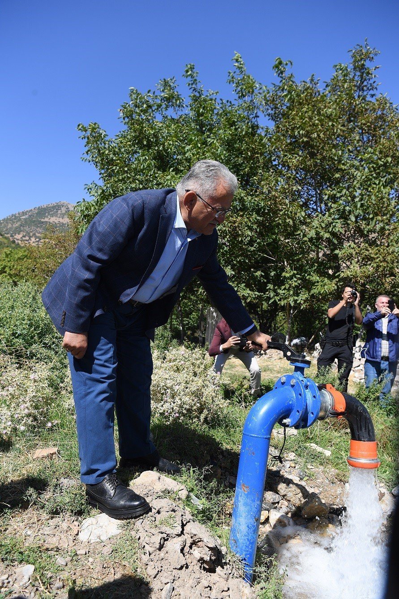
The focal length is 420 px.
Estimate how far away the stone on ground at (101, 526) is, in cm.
197.6
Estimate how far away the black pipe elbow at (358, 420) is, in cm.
208.0
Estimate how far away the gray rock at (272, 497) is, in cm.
290.8
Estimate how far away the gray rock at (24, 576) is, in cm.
164.0
